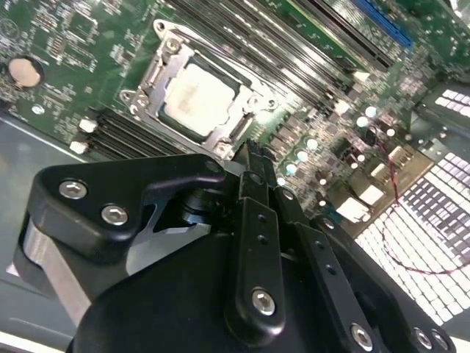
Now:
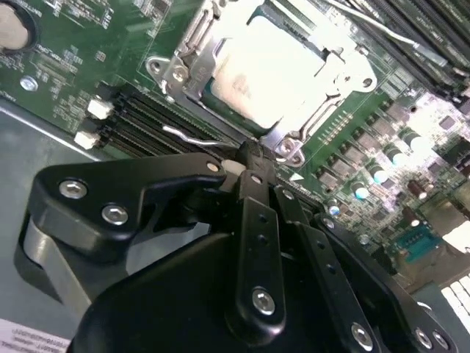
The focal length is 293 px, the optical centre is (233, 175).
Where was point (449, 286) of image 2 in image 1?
hidden
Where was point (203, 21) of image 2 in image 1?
[155, 67]
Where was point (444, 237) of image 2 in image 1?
[338, 211]
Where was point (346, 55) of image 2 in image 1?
[254, 86]
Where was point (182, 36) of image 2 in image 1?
[143, 76]
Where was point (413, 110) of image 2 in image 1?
[306, 121]
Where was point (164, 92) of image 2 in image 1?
[132, 113]
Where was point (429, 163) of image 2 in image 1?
[327, 158]
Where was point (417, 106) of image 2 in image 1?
[309, 118]
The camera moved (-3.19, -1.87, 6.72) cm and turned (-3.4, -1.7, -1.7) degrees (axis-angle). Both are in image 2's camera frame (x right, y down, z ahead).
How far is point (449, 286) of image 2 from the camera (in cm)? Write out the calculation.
Same point in image 1: hidden, so can't triangulate
Estimated depth ≈ 17.6 cm
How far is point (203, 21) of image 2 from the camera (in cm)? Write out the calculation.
Same point in image 1: (155, 67)
Lens distortion: small
Corrected for the turn = (155, 67) rotated by (3.4, 1.7, 1.7) degrees = (166, 45)
Shift in x = 166 - 203 = -37 px
Pixels from centre = 166 - 233 = -67 px
Depth = (focal length · move right - pixels from centre · move ahead) / shift = (293 · (-3.19) - (-67) · 6.72) / (-37) = (-934.67 - (-450.24)) / (-37) = -484.43 / (-37) = 13.1 cm
